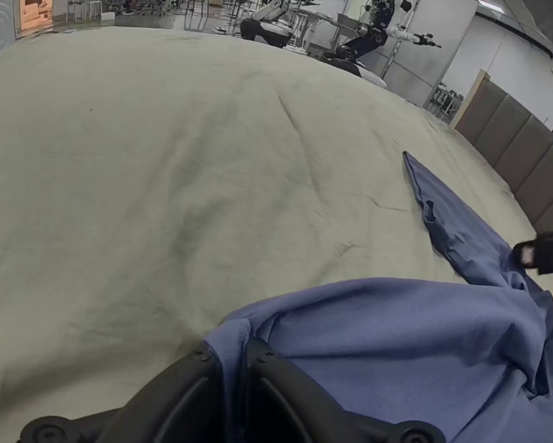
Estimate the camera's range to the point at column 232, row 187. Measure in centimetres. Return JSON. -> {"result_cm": 16.0}
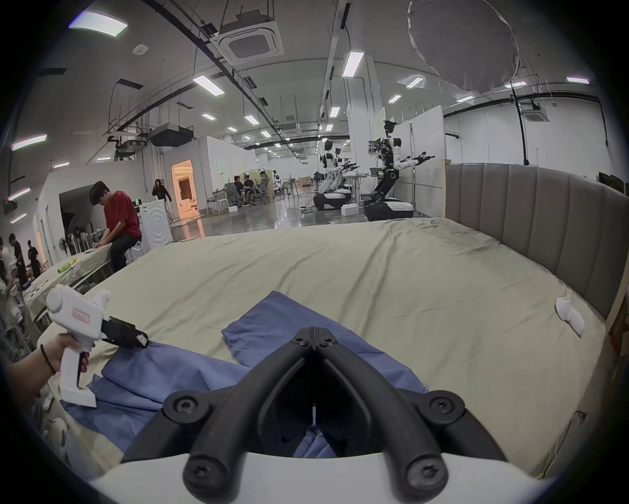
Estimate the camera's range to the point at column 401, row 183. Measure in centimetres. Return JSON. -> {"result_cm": 354.4}
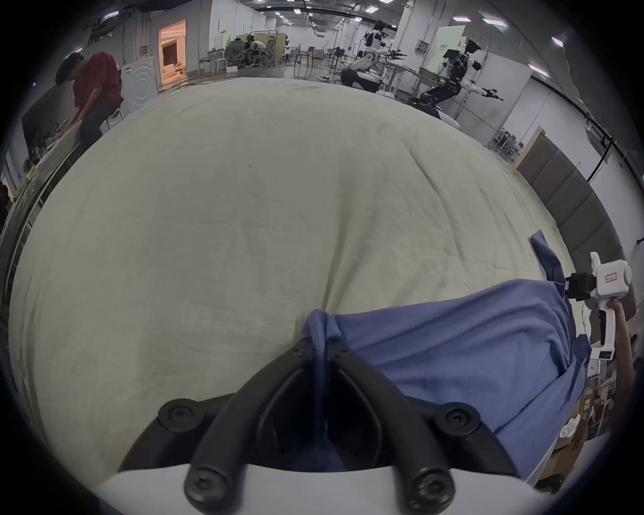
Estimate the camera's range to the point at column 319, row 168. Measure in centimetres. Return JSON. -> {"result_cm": 17.4}
